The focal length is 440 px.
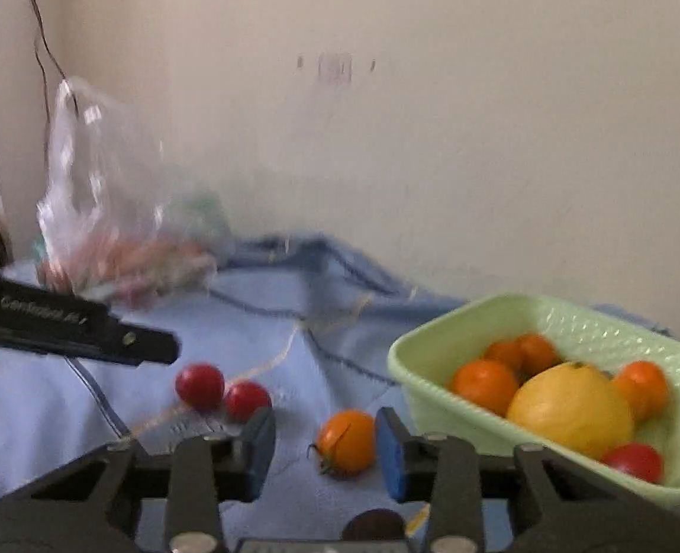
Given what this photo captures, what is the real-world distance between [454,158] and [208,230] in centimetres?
25.4

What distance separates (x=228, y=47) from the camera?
423 mm

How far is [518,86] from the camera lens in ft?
0.951

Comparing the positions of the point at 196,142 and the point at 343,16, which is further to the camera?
the point at 196,142

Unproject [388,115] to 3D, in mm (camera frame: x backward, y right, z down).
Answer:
(-359, 42, -138)

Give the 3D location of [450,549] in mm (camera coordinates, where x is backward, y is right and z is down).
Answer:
(-53, 16, 39)

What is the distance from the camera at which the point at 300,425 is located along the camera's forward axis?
0.783 ft

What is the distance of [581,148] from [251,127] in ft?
1.055

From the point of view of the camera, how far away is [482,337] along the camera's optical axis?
0.282 meters

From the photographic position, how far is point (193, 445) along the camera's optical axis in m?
0.088

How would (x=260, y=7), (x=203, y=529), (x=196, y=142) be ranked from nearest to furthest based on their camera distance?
1. (x=203, y=529)
2. (x=260, y=7)
3. (x=196, y=142)

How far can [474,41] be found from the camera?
0.966 feet

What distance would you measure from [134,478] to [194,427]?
17.3cm

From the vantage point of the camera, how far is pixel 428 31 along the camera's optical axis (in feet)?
1.019

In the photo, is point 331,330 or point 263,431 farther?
point 331,330

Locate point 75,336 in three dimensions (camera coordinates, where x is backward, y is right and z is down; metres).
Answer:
(-0.148, -0.103, 0.022)

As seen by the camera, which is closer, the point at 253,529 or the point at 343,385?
the point at 253,529

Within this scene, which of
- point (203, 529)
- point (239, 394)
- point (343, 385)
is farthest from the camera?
point (343, 385)

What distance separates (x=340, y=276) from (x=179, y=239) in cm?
16.9

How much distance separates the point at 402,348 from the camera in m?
0.226

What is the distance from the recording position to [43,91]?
59.1 cm

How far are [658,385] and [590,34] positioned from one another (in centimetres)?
24.1

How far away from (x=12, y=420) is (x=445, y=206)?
37.1 centimetres
